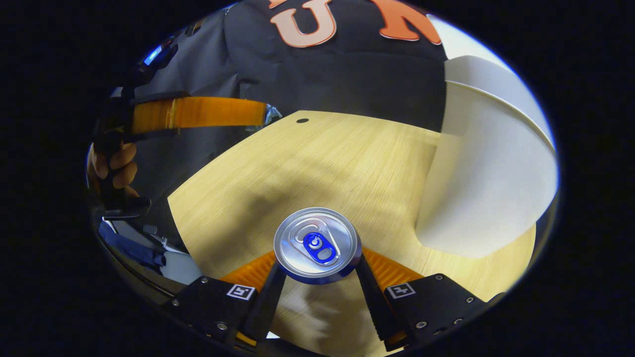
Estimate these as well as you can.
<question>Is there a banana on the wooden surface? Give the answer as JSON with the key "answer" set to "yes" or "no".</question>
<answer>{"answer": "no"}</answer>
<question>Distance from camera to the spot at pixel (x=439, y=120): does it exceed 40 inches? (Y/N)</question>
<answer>N</answer>
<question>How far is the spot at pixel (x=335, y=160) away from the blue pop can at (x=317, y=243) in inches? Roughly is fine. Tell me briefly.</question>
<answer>About 12 inches apart.</answer>
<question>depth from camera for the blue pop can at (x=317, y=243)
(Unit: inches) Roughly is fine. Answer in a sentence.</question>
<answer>That's 4 inches.</answer>
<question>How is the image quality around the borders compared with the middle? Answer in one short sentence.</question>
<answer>The middle is bright and fairly clear, while the borders fade to black around a round, distorted fisheye view.</answer>
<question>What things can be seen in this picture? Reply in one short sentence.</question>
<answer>A drink can, gripper fingers, a light wooden surface, a white curved object, part of a hand, and a dark backdrop with orange letters are in view.</answer>
